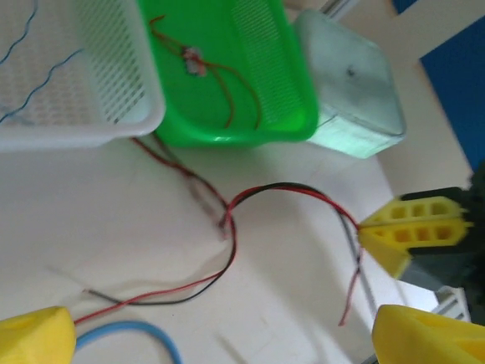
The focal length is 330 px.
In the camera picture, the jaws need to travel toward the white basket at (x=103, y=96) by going up.
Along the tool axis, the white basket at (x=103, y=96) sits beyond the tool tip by 13.6 in.
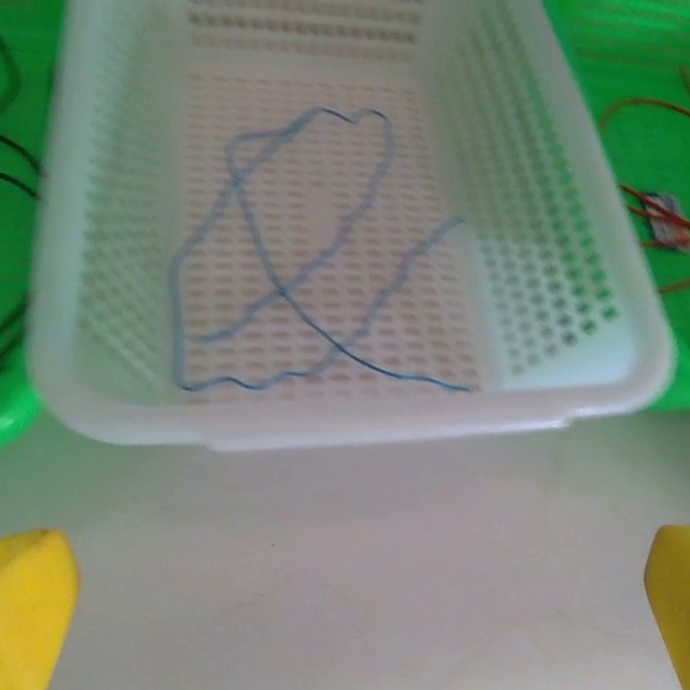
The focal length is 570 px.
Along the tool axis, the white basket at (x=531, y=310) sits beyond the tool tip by 9.1 in.
